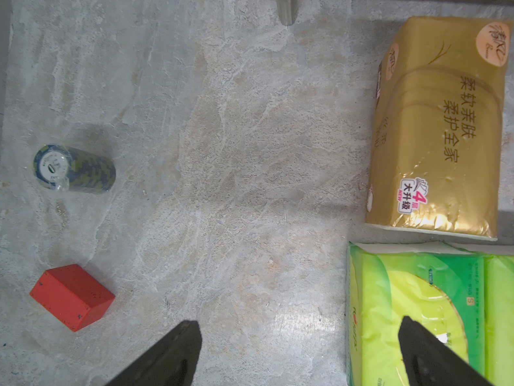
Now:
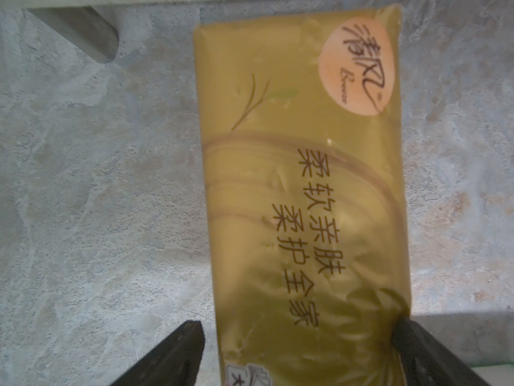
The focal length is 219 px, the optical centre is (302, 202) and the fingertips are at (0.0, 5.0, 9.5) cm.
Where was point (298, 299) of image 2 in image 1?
[449, 147]
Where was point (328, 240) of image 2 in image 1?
[469, 120]
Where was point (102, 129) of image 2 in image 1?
[280, 66]
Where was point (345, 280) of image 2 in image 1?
[475, 141]
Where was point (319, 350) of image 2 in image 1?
[455, 175]
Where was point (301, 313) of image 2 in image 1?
[449, 154]
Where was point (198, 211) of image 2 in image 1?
[336, 125]
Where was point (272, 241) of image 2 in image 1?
[440, 117]
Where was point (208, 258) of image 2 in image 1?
[339, 155]
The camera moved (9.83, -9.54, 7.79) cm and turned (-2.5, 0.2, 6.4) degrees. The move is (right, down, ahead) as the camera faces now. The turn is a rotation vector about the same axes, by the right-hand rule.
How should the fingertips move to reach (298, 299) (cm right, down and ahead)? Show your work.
Match in image 1: (449, 147)
Lens distortion: small
Without the rotation = (449, 147) rotated by (2.5, -0.2, -6.4) degrees = (442, 121)
Disparity in y = 121 - 299 = -178 px
Pixels from centre = 121 - 202 = -81 px
Depth = (focal length * move down - pixels from centre * move ahead) / disparity = (219 * (-9.54) - (-81) * 7.79) / (-178) = (-2089.26 - (-630.99)) / (-178) = -1458.27 / (-178) = 8.2 cm
Right of the camera ≈ -0.1 cm
Down from the camera ≈ 3.4 cm
Offset = (right, down, depth) - fingertips = (-0.1, 3.4, 8.2) - (0.0, 5.0, 9.5) = (-0.1, -1.6, -1.3) cm
Between the fingers? no
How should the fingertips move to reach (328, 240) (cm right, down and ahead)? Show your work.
Match in image 1: (469, 120)
Lens distortion: small, but non-square pixels can throw off triangulation
Depth by eye ≈ 7.7 cm
Right of the camera = (x - centre x) * depth / focal length = (328 - 302) * 7.7 / 219 = 0.9 cm
Down from the camera = (y - centre y) * depth / focal length = (240 - 202) * 7.7 / 219 = 1.3 cm
Offset = (right, down, depth) - fingertips = (0.9, 1.3, 7.7) - (0.0, 5.0, 9.5) = (0.9, -3.7, -1.8) cm
Between the fingers? no
